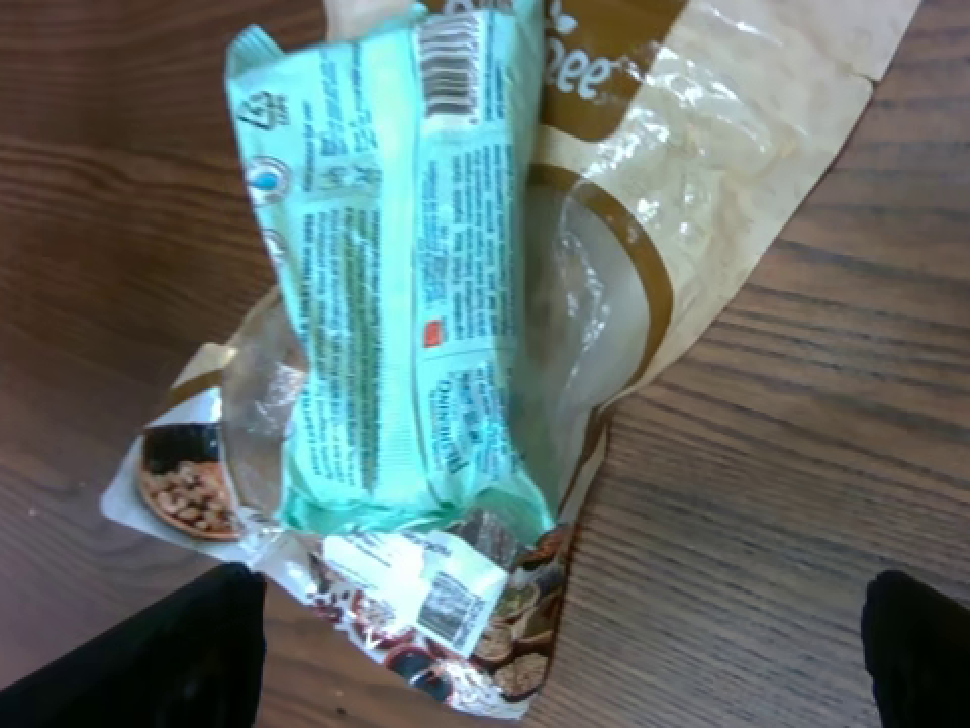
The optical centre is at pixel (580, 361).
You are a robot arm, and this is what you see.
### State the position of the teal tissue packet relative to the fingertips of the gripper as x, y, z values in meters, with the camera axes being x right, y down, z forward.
(-0.043, -0.089, 0.052)

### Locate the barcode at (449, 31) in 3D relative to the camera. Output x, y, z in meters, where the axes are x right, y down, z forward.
(-0.029, -0.073, 0.144)

